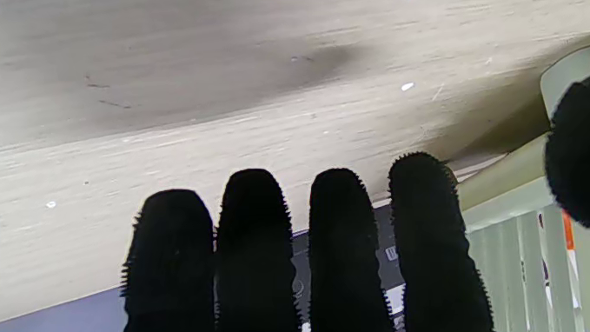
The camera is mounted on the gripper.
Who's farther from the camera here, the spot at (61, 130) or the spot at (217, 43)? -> The spot at (61, 130)
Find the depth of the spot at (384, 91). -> 201 millimetres
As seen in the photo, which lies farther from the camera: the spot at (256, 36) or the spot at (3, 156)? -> The spot at (3, 156)
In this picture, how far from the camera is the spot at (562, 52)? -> 224 millimetres
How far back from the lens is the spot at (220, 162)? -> 225 millimetres
